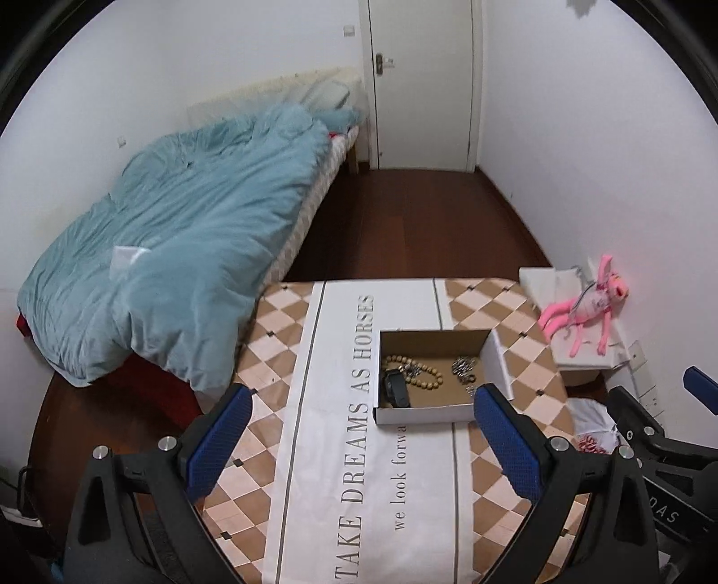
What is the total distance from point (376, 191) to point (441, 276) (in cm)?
100.1

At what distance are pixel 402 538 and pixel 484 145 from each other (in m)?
2.44

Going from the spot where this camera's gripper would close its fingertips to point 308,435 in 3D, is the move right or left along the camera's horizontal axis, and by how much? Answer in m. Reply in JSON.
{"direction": "left", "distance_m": 0.076}

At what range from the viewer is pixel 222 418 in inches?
3.31

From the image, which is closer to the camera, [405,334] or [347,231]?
[405,334]

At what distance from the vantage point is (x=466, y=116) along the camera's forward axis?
174.6 cm

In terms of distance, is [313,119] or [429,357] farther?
[313,119]

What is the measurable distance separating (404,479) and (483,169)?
233.5 cm

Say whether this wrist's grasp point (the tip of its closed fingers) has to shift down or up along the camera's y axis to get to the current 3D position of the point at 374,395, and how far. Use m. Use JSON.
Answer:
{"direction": "down", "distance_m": 0.077}

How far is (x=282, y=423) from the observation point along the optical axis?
37.3 centimetres

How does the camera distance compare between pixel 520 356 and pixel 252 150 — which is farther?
pixel 252 150

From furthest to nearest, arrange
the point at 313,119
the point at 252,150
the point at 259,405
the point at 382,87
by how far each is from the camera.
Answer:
the point at 382,87 > the point at 313,119 > the point at 252,150 > the point at 259,405

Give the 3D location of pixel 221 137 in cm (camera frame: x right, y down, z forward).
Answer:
(-89.4, -107.2, 135.9)

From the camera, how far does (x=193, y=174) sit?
1021 millimetres

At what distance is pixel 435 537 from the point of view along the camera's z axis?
248 millimetres

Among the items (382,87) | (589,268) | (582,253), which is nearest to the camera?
(589,268)

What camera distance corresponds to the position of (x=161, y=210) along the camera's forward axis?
72.3 centimetres

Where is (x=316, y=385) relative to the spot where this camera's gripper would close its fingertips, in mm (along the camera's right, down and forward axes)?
(-71, 91, 287)

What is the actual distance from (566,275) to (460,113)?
1692mm

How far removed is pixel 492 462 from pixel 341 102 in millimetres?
2193

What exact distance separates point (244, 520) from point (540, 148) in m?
1.73

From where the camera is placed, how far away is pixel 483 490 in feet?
0.93

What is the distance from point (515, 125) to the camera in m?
1.24

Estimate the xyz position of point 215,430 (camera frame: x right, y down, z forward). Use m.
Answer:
(-0.050, 0.043, 0.077)

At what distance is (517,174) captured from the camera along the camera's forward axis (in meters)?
1.38

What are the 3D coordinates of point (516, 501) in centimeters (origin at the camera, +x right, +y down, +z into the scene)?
(21.3, 26.9, 26.2)

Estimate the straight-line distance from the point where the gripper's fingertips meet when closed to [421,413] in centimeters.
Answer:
23.4
